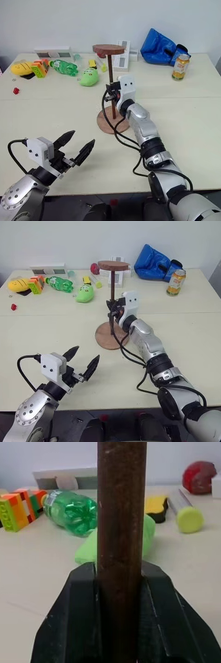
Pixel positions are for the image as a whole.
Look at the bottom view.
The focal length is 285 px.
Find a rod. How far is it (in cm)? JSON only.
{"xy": [122, 479], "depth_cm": 7.0}
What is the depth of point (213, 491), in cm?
47.2
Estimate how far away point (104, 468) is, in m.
0.072
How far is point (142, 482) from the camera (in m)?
0.073
